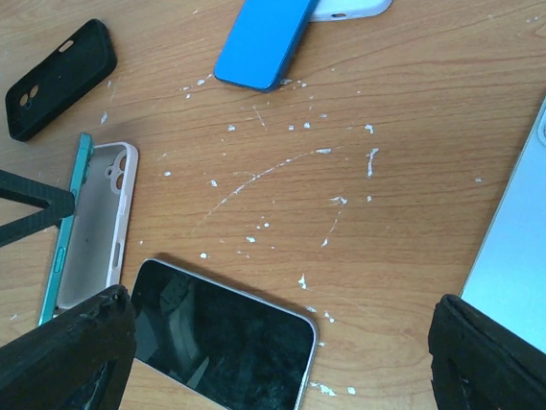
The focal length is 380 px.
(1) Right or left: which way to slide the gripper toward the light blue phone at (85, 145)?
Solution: To reach the light blue phone at (85, 145), the hand has to go left.
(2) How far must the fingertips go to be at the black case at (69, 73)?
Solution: The distance from the fingertips to the black case at (69, 73) is 40.7 centimetres.
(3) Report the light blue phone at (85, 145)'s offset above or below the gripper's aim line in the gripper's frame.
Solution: The up/down offset of the light blue phone at (85, 145) from the tool axis, in the end effector's frame, is 5.3 centimetres down.
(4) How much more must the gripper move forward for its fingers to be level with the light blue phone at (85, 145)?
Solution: Depth-wise, along the approach, the light blue phone at (85, 145) lies in front of the fingers by 23.0 centimetres.
